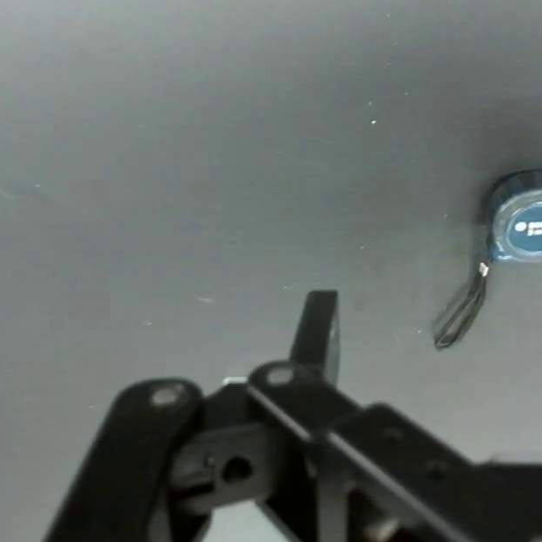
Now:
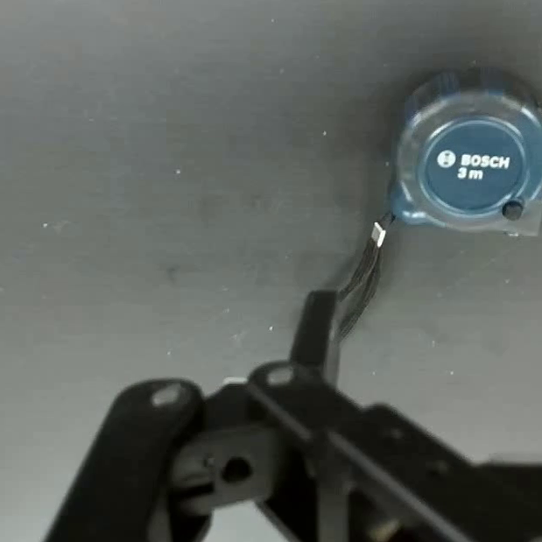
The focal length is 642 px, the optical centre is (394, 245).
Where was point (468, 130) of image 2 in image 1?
[531, 210]
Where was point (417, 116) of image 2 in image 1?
[501, 207]
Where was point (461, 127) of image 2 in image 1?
[527, 209]
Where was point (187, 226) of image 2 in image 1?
[367, 278]
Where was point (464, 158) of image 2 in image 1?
[531, 224]
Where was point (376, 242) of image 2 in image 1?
[482, 274]
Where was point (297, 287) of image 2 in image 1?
[435, 306]
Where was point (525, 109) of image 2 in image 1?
out of view
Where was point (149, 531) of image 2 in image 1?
on the gripper
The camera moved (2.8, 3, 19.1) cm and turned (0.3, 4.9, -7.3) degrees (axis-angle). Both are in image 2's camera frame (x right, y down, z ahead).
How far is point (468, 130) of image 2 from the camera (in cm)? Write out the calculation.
Match in image 1: (531, 210)
Lens distortion: small
Corrected for the turn = (531, 210) rotated by (-0.3, -4.9, 7.3) degrees = (478, 228)
Shift in y = 228 − 130 = 98 px
Pixels from centre = 228 − 245 = -17 px
Depth = (focal length × move down − pixels from centre × move ahead) / shift = (642 × 3 − (-17) × 19.1) / 98 = (1926 − (-324.7)) / 98 = 2250.7 / 98 = 23.0 cm
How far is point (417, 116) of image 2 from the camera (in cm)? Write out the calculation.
Match in image 1: (501, 207)
Lens distortion: small
Corrected for the turn = (501, 207) rotated by (-0.3, -4.9, 7.3) degrees = (449, 221)
Shift in y = 221 − 116 = 105 px
Pixels from centre = 221 − 245 = -24 px
Depth = (focal length × move down − pixels from centre × move ahead) / shift = (642 × 3 − (-24) × 19.1) / 105 = (1926 − (-458.4)) / 105 = 2384.4 / 105 = 22.7 cm
